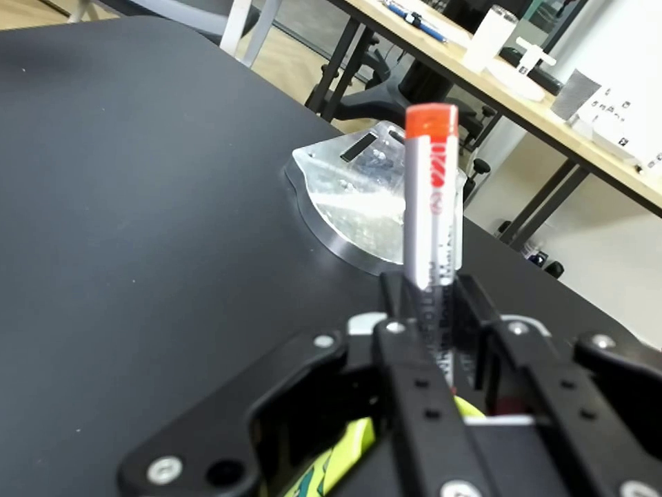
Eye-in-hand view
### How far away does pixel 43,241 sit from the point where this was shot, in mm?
It's about 301 mm away.

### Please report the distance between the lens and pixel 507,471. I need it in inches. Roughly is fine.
It's 3 in away.

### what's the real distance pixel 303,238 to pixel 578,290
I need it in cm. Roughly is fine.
Roughly 205 cm.

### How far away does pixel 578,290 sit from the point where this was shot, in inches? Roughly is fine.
Somewhere near 84 in.

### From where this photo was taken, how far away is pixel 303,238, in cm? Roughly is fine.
42 cm, roughly.

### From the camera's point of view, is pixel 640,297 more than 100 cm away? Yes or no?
Yes

